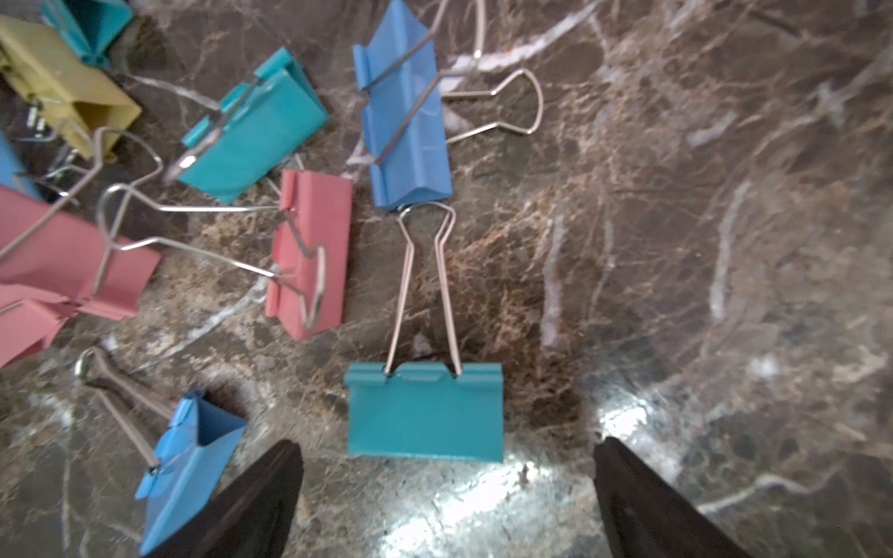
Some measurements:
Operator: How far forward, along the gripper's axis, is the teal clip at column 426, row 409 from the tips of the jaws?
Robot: 0.9 cm.
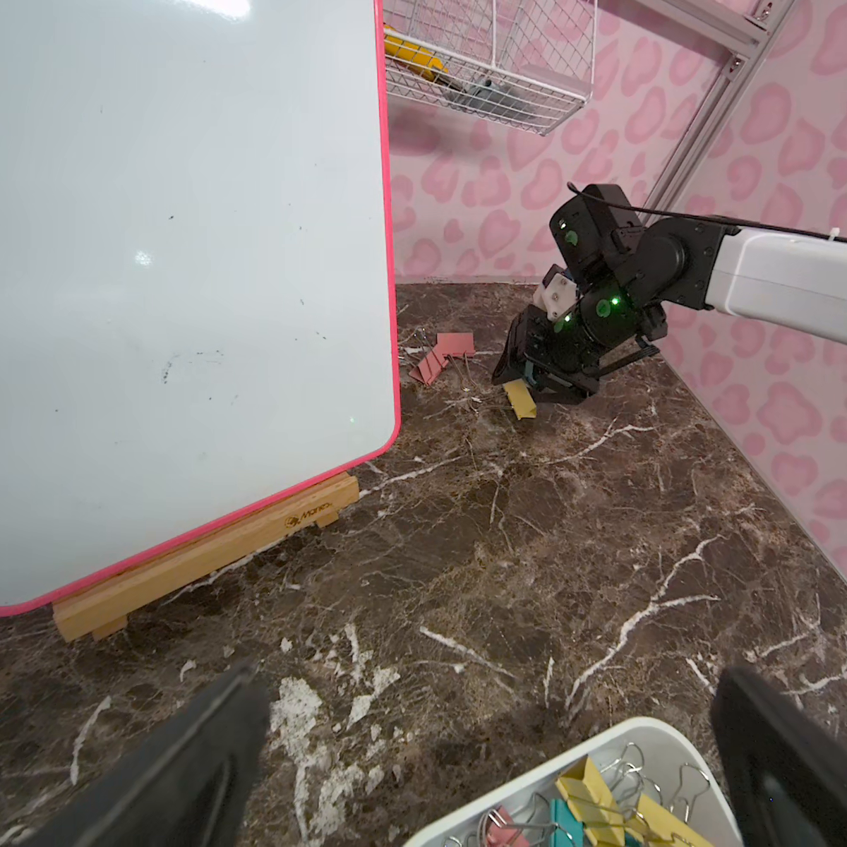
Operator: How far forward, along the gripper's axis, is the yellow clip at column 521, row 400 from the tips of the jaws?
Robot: 42.0 cm.
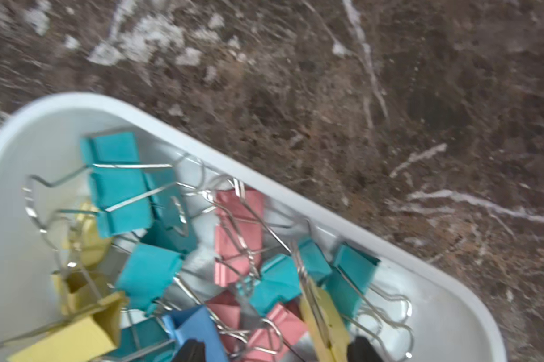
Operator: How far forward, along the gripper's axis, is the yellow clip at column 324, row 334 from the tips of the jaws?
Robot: 4.3 cm.
